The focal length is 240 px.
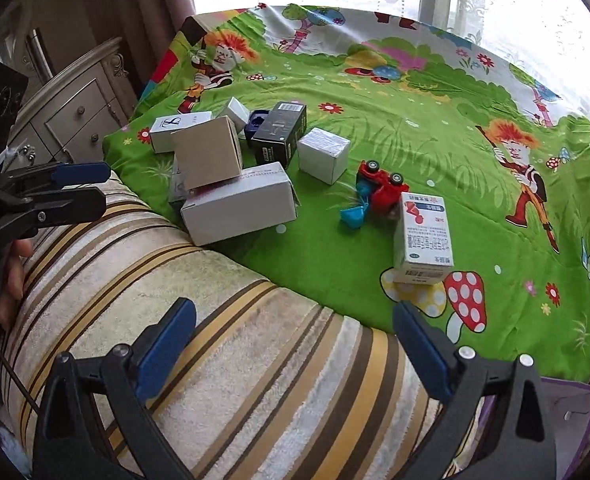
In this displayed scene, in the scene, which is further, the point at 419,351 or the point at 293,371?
the point at 293,371

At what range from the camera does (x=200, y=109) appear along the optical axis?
345mm

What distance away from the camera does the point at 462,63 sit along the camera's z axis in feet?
1.079

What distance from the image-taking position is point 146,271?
137mm

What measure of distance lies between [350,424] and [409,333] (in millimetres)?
52

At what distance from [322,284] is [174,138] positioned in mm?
171

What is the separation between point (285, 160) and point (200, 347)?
0.206 metres

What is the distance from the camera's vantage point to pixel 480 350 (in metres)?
0.151

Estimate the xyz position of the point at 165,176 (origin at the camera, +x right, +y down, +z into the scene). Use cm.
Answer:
(-16.3, -7.9, 26.9)

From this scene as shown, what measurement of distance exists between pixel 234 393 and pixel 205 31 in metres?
0.567

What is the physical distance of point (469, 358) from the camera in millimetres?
61

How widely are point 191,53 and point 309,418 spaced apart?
0.555 metres

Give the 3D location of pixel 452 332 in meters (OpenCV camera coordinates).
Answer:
(0.132, 0.080, 0.163)

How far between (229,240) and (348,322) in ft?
0.427

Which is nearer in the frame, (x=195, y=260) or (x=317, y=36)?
(x=195, y=260)

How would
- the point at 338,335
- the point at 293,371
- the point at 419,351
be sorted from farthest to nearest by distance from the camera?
the point at 338,335 > the point at 293,371 > the point at 419,351

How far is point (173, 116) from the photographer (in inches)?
10.76

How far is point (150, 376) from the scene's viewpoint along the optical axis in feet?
0.211

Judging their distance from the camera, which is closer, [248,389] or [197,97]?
[248,389]

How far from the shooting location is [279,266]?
207 mm

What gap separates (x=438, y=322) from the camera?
0.170 metres

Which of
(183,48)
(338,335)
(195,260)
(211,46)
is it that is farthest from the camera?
(211,46)

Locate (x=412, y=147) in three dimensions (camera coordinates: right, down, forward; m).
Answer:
(0.154, -0.120, 0.275)
